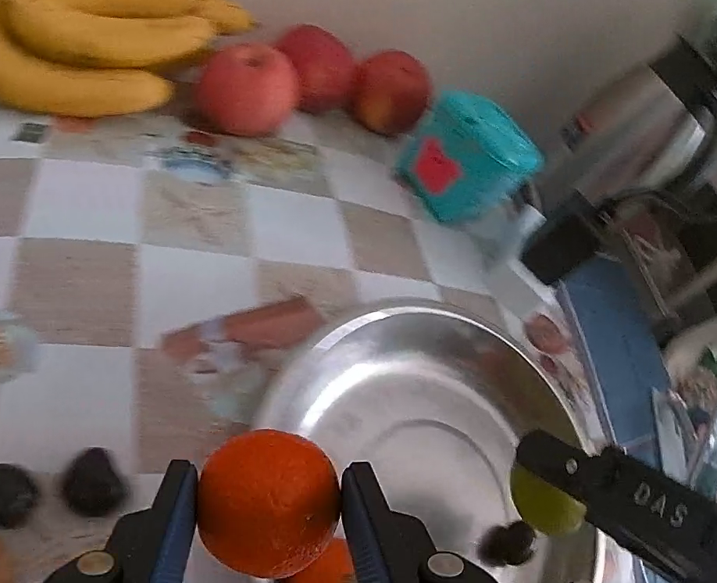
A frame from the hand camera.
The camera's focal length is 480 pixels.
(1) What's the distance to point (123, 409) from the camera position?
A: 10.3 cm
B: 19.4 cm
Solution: B: 19.4 cm
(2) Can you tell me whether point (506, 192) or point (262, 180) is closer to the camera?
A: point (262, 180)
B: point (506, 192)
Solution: A: point (262, 180)
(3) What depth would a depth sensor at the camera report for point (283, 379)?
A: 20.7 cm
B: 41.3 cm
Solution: A: 20.7 cm
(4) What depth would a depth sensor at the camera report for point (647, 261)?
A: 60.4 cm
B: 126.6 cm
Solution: A: 60.4 cm
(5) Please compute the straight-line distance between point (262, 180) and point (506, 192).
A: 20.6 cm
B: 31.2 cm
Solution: A: 20.6 cm
